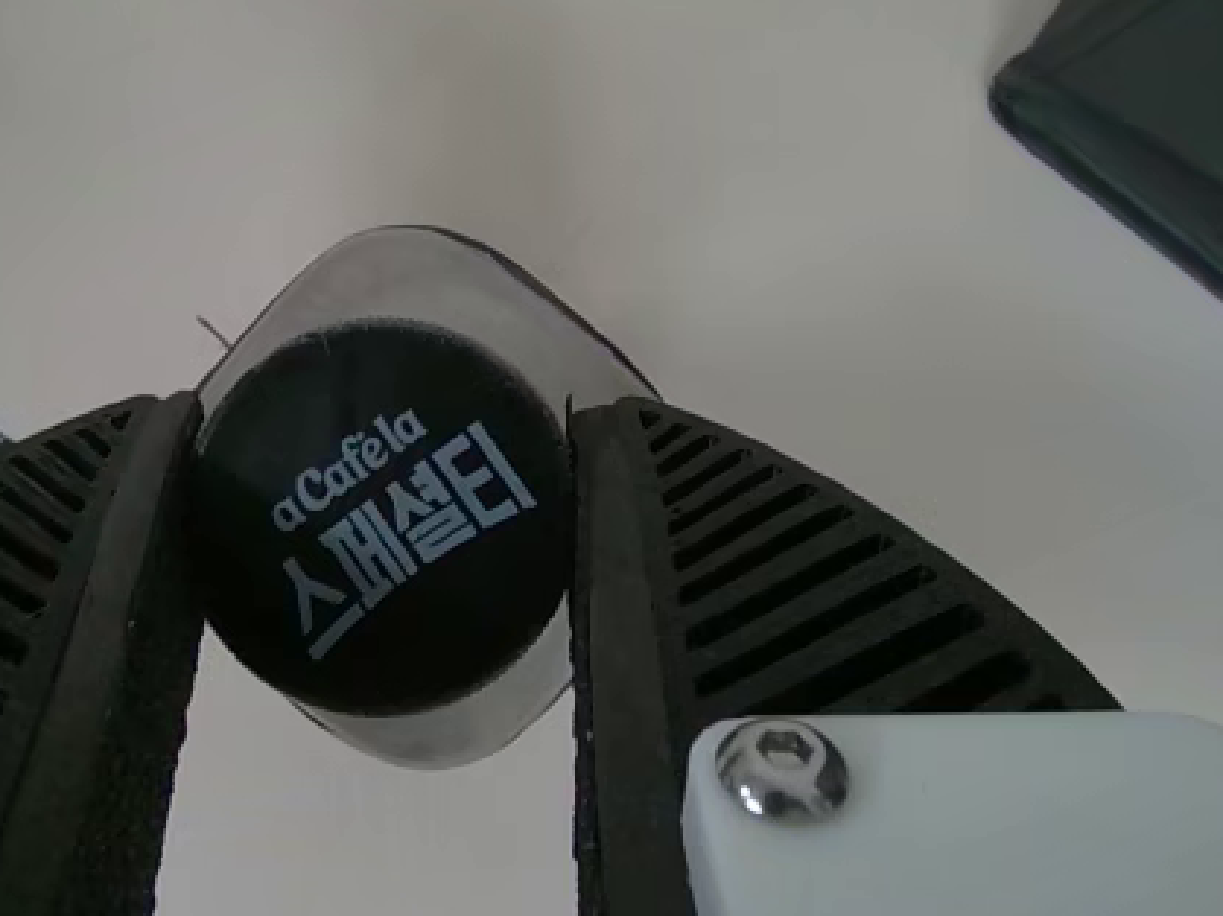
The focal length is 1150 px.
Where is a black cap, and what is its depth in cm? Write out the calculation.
Pixel: (383, 479)
Edges: (380, 322), (380, 713)
Span in pixels = 713 − 322 = 391 px
Real span ≈ 3.7 cm
Depth = focal length × real span / span in pixels = 1150 × 3.7 / 391 = 10.9 cm
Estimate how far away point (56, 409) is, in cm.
30.0
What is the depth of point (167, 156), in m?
0.309
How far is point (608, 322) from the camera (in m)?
0.306
